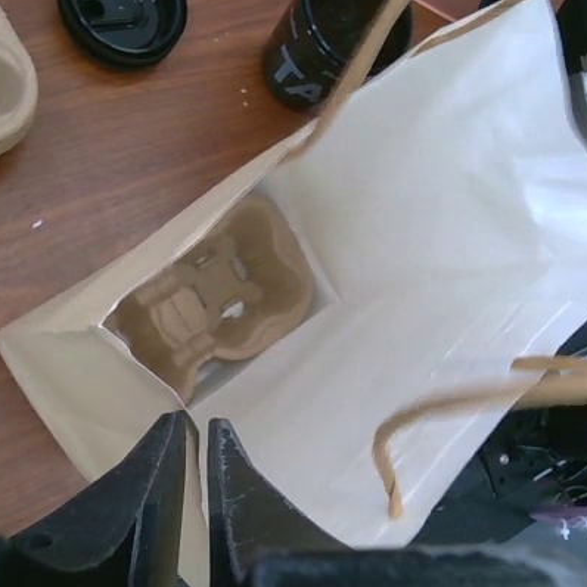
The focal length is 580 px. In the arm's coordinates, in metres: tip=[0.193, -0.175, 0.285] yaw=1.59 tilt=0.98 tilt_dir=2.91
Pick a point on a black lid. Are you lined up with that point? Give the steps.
Black lid: pixel (124, 18)
Where the gripper would land if lowered vertically: (70, 399)
Gap right in the picture: about 0.025 m
Gap up in the picture: about 0.271 m
Picture right, in the arm's axes = (cos(yaw), sin(yaw)) = (cos(1.59), sin(1.59)) = (-0.019, 1.000)
Picture up, in the arm's axes = (-sin(yaw), cos(yaw)) = (-1.000, -0.019)
Move = gap right * picture right + gap up * picture up = 0.025 * (-0.019, 1.000) + 0.271 * (-1.000, -0.019) = (-0.271, 0.020) m
New position = tip + move = (0.193, -0.175) + (-0.271, 0.020) = (-0.078, -0.155) m
Distance to move = sqrt((-0.271)^2 + 0.020^2) = 0.272 m
Lined up (within 0.02 m)? 0.272 >= 0.02, so no
